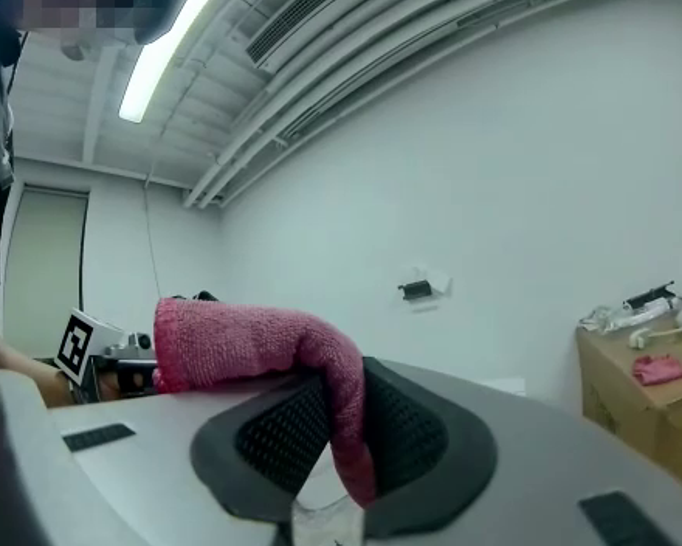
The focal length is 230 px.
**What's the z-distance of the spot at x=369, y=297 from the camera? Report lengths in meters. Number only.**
1.560

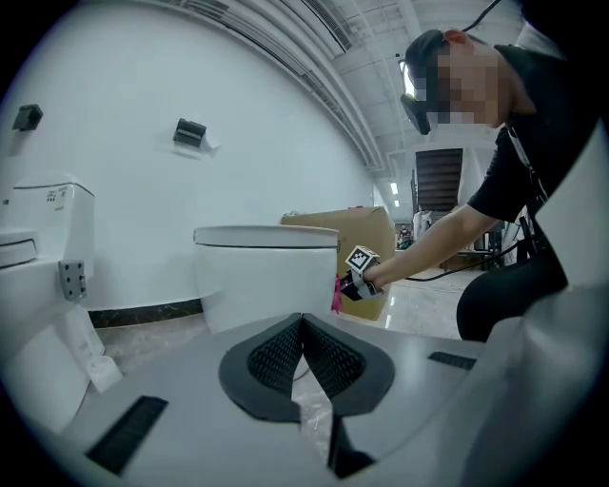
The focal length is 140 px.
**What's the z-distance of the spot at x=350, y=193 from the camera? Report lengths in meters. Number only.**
2.471

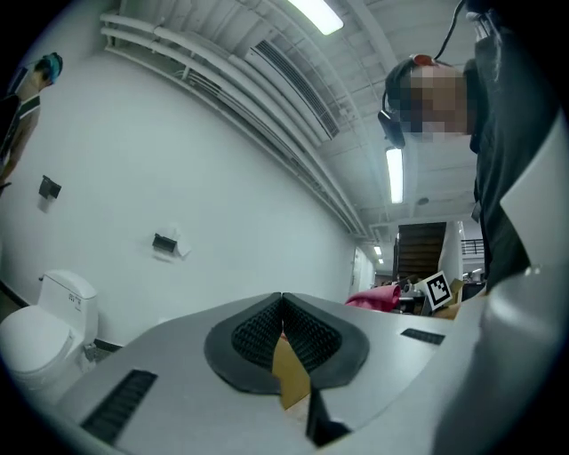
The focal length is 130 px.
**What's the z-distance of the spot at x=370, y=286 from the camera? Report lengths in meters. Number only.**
4.911

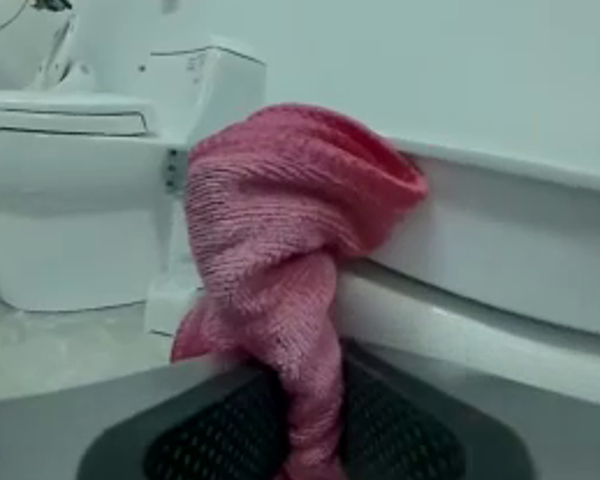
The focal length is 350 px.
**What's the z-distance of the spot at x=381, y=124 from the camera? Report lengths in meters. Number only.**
0.851

